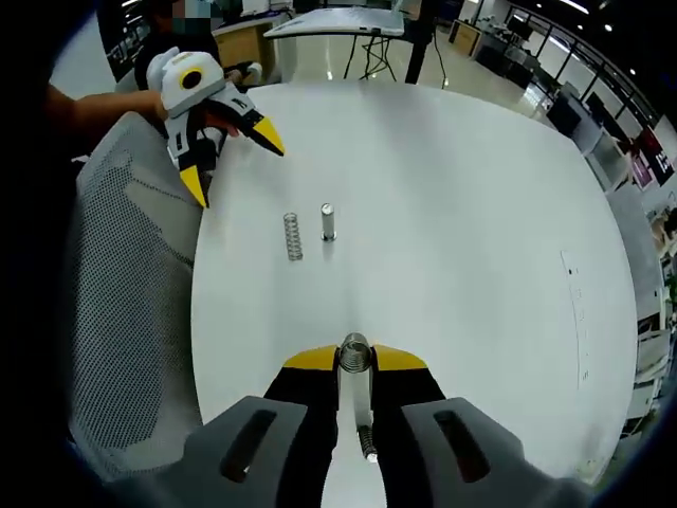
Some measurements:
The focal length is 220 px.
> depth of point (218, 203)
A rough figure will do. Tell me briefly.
That's 261 mm.
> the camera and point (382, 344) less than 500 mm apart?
yes
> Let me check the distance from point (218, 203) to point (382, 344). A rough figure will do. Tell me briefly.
Best guess: 264 mm.
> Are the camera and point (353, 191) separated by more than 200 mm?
yes
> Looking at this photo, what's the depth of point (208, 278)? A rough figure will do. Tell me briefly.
Close to 221 mm.
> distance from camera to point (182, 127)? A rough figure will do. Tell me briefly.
Approximately 169 mm.
